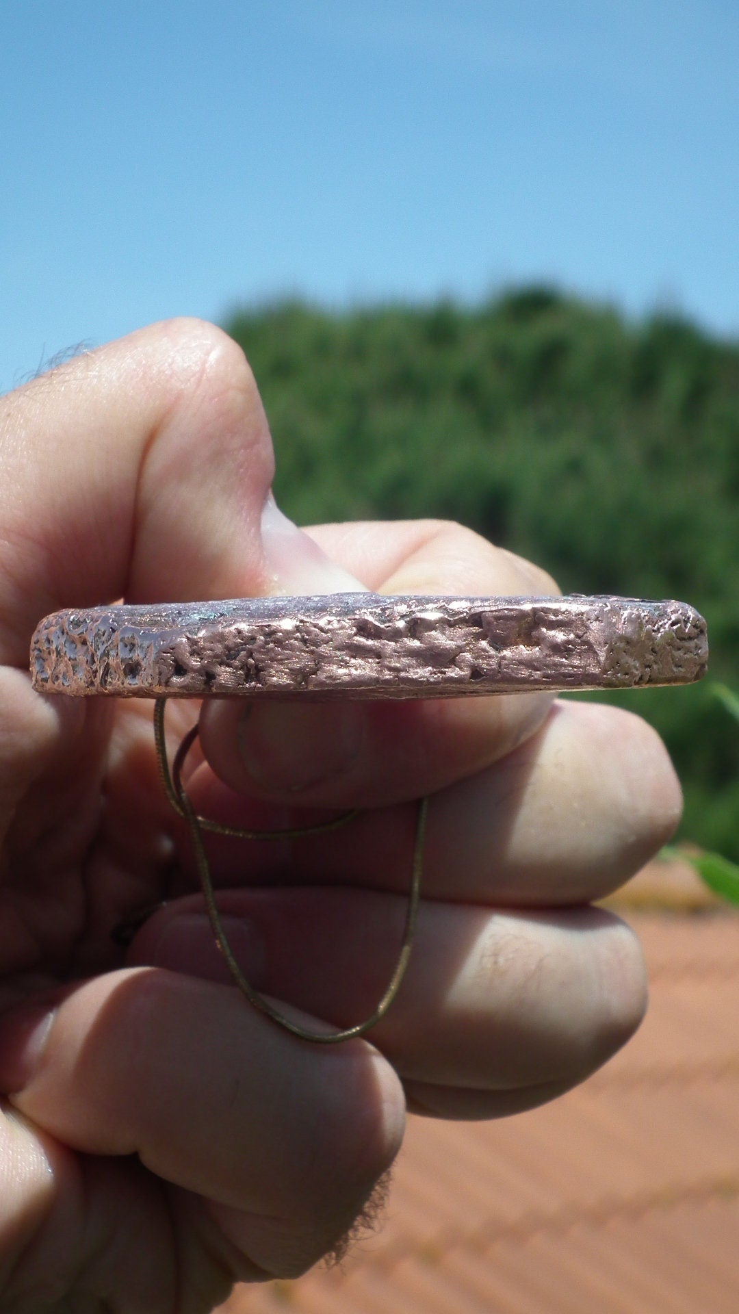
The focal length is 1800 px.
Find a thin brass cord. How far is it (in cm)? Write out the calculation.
Pixel: (275, 835)
Endpoints: (154, 706), (388, 1008)
Apparent span = √((388 − 154)² + (1008 − 706)²) = 382 px
True span ≈ 4.2 cm
Depth = focal length × true span ÷ apparent span = 1800 × 4.2 ÷ 382 = 19.8 cm
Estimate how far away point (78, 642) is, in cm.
15.8
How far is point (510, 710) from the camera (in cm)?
19.3
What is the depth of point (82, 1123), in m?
0.192
